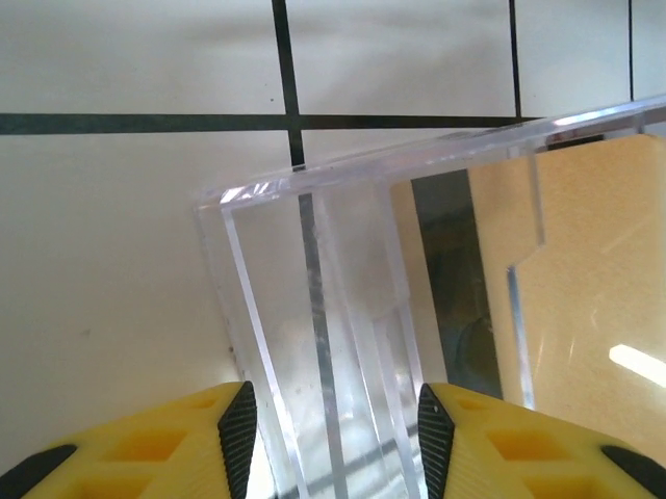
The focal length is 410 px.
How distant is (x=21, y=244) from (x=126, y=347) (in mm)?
29

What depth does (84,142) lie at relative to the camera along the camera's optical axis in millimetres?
83

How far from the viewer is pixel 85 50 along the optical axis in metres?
0.082

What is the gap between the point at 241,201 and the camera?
101 mm

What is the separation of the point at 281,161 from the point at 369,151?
0.097 feet

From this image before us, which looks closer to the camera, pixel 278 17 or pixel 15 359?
pixel 15 359

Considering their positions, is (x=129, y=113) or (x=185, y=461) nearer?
(x=185, y=461)

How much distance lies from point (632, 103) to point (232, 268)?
0.215 m

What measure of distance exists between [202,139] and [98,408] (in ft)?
0.207

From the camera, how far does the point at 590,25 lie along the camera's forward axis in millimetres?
186

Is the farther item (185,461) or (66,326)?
(66,326)

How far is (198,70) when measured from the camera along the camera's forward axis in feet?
0.308

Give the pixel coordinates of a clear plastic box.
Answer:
[343, 312]

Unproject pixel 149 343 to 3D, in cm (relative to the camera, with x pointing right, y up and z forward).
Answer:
(-4.1, -2.0, 9.1)

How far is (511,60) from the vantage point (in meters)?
0.156

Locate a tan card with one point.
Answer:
(583,281)

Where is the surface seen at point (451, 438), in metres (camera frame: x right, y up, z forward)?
(0.021, -0.032, 0.071)

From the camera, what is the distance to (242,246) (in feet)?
0.333

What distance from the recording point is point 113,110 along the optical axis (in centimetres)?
8.5
